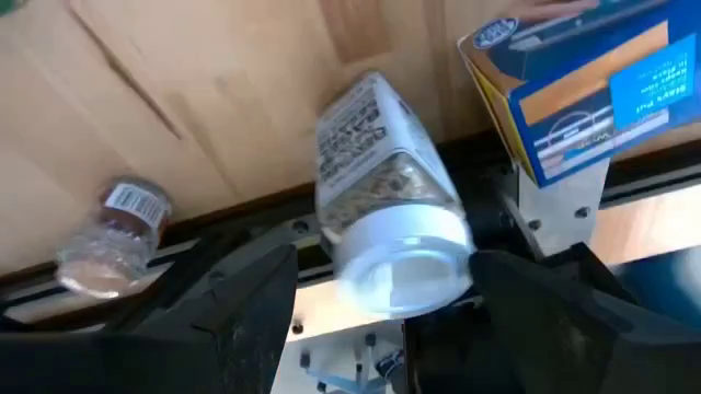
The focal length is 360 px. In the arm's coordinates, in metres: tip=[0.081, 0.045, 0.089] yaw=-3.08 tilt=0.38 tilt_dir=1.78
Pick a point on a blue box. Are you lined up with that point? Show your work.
Blue box: pixel (579, 81)
Where the gripper would land: (391, 258)
Error right in the picture ~ 0.072 m
Error up in the picture ~ 0.035 m
Picture right, in the arm's axes = (cos(yaw), sin(yaw)) = (cos(-3.08), sin(-3.08)) = (-0.998, -0.062)
Picture up, in the arm's axes = (-sin(yaw), cos(yaw)) = (0.062, -0.998)
Move = error right * picture right + error up * picture up = 0.072 * (-0.998, -0.062) + 0.035 * (0.062, -0.998) = (-0.070, -0.039) m
Target = tip + move = (0.081, 0.045) + (-0.070, -0.039) = (0.011, 0.006) m
Distance to move = sqrt((-0.070)**2 + (-0.039)**2) = 0.080 m
Lined up (within 0.02 m)? 0.080 >= 0.02, so no
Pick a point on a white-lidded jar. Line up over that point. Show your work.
White-lidded jar: pixel (390, 213)
Where the gripper would land: (391, 258)
Error right in the picture ~ 0.001 m
Error up in the picture ~ 0.012 m
Picture right, in the arm's axes = (cos(yaw), sin(yaw)) = (cos(-3.08), sin(-3.08)) = (-0.998, -0.062)
Picture up, in the arm's axes = (-sin(yaw), cos(yaw)) = (0.062, -0.998)
Move = error right * picture right + error up * picture up = 0.001 * (-0.998, -0.062) + 0.012 * (0.062, -0.998) = (0.000, -0.012) m
Target = tip + move = (0.081, 0.045) + (0.000, -0.012) = (0.081, 0.033) m
Distance to move = sqrt(0.000**2 + (-0.012)**2) = 0.012 m
Lined up already (within 0.02 m)? 0.012 < 0.02, so yes
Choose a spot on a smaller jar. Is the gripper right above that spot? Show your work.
Smaller jar: pixel (110, 236)
Where the gripper would land: (391, 258)
Error right in the picture ~ -0.131 m
Error up in the picture ~ -0.046 m, after correcting for the viewing angle (in raw pixels, the point is above the landing spot)
Picture right, in the arm's axes = (cos(yaw), sin(yaw)) = (cos(-3.08), sin(-3.08)) = (-0.998, -0.062)
Picture up, in the arm's axes = (-sin(yaw), cos(yaw)) = (0.062, -0.998)
Move = error right * picture right + error up * picture up = -0.131 * (-0.998, -0.062) + (-0.046) * (0.062, -0.998) = (0.128, 0.054) m
Target = tip + move = (0.081, 0.045) + (0.128, 0.054) = (0.209, 0.099) m
Distance to move = sqrt(0.128**2 + 0.054**2) = 0.139 m
Lined up (within 0.02 m)? 0.139 >= 0.02, so no
